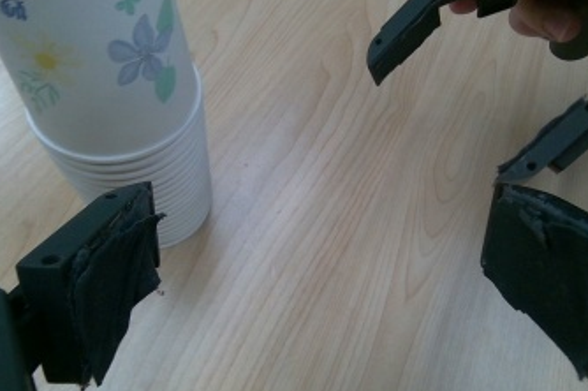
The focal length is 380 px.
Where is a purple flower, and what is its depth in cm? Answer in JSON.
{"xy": [138, 55], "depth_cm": 12.1}
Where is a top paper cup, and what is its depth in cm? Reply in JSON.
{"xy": [90, 44], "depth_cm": 11.1}
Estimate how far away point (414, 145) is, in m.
0.290
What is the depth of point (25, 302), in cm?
6.4
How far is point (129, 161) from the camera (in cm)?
15.1
